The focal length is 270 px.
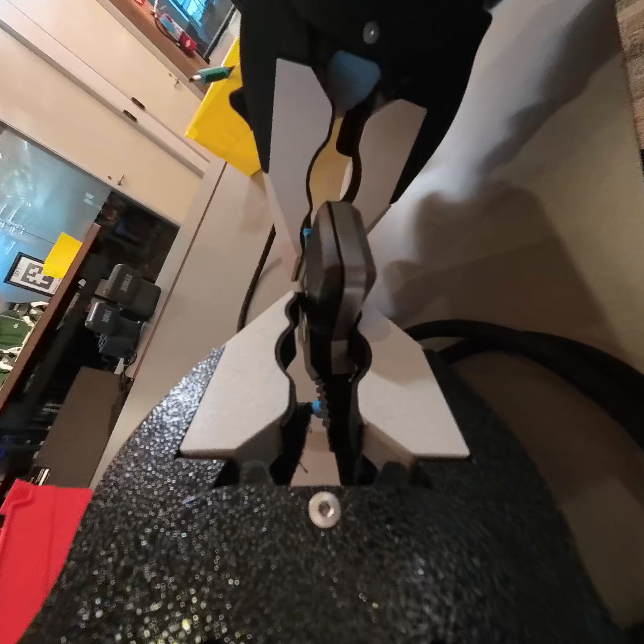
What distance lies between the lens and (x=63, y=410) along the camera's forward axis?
494 millimetres

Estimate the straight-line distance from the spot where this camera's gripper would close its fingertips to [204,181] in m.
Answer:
0.74

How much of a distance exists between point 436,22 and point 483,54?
144 mm

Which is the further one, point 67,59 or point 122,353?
point 67,59

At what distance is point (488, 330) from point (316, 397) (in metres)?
0.11

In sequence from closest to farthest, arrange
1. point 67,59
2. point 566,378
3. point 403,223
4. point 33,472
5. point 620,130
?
point 566,378
point 620,130
point 403,223
point 33,472
point 67,59

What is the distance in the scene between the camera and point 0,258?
8.808ft

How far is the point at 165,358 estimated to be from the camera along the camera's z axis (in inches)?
15.74

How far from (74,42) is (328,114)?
17.268 feet

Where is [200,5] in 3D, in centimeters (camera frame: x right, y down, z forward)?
(-167.2, -435.6, 371.5)

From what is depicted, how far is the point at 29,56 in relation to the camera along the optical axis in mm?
2903

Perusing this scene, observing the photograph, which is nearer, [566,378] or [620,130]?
[566,378]

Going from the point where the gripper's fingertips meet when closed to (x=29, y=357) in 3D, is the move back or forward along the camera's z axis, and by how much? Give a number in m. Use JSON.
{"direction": "forward", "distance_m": 1.071}

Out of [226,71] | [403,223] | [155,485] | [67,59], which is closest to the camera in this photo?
[155,485]

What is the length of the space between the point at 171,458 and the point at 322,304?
6.1cm

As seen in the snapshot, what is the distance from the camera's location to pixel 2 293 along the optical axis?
2635mm

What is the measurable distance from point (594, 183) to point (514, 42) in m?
0.14

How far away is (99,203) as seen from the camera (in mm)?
3284

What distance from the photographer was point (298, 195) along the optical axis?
0.435ft

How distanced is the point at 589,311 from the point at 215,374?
0.14 meters

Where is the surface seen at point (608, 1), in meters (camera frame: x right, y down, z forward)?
(0.153, -0.172, 0.145)

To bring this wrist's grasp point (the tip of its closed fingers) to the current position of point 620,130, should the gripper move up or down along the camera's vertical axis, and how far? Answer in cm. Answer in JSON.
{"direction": "up", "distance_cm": 6.8}

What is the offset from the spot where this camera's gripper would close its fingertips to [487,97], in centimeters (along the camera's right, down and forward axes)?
(10.7, -13.1, 2.4)

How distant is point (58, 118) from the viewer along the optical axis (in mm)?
3039

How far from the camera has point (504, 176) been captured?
5.76 inches

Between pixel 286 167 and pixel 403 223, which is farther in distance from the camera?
pixel 403 223

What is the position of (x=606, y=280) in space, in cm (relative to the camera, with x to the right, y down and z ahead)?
(10.8, -1.6, 10.3)
